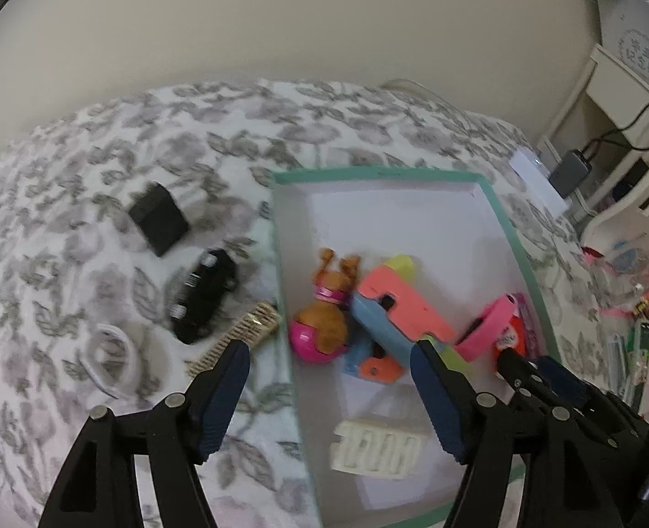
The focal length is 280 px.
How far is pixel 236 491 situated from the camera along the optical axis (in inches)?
5.67

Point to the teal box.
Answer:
(291, 323)

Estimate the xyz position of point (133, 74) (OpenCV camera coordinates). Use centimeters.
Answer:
(-35.8, -35.7, 34.4)

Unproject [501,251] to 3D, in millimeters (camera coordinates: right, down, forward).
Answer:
(187, -14, 254)

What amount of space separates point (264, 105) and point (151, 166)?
17.2 cm

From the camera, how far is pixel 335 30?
1.078ft

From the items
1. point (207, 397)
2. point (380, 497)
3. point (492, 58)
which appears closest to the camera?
point (207, 397)

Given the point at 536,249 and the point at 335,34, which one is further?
the point at 335,34

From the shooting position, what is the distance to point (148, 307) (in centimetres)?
20.1

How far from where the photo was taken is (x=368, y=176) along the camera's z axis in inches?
10.25

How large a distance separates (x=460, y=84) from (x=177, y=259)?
0.52 metres

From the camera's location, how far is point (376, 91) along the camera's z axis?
0.38m

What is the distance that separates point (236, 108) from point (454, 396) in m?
0.40

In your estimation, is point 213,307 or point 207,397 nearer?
point 207,397

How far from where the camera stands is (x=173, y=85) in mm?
385

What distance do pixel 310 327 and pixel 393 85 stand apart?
1.453 feet

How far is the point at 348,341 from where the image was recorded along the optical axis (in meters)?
0.19

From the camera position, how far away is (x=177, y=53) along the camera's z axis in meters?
0.33
